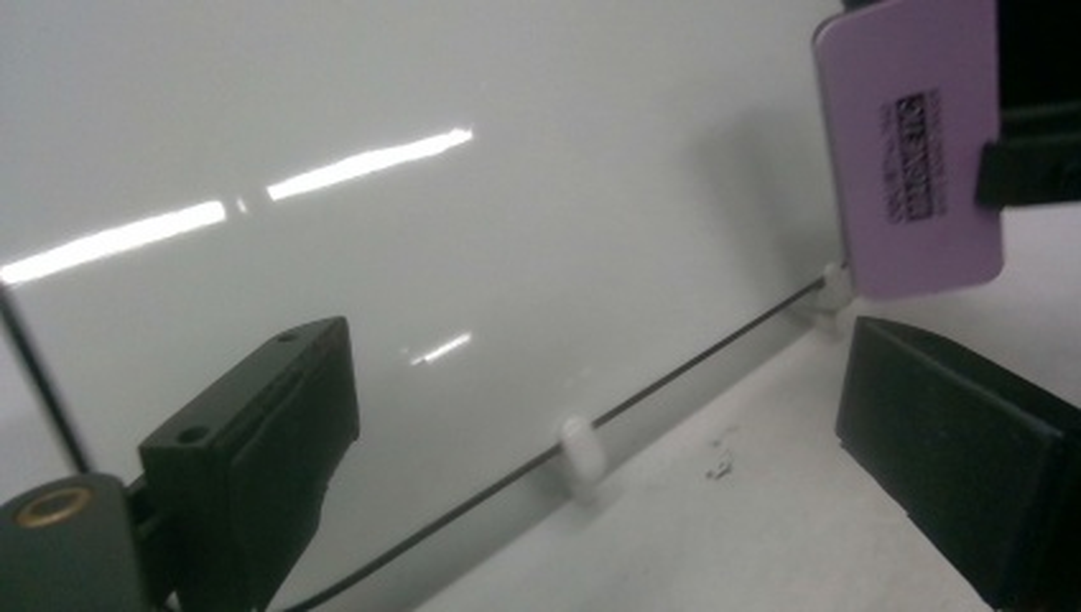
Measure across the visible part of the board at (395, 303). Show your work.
True span ≈ 26.0 cm
Endpoints: (19, 303), (773, 303)
Apparent span = 773 − 19 = 754 px
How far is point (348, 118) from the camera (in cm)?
16.9
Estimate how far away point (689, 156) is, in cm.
23.8
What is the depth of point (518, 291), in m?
0.190
